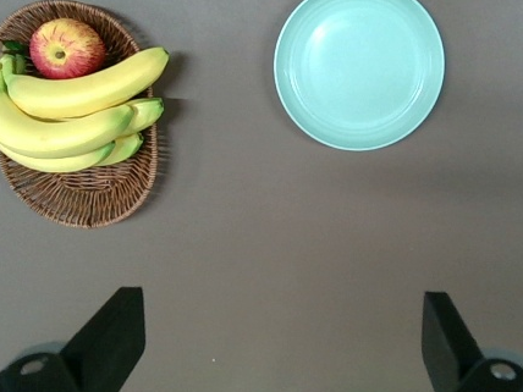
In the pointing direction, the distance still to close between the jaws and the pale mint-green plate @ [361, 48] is 41.8 centimetres.
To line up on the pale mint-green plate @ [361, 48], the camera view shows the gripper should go up.
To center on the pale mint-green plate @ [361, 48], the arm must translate right.
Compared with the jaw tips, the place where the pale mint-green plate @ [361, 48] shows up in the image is higher.
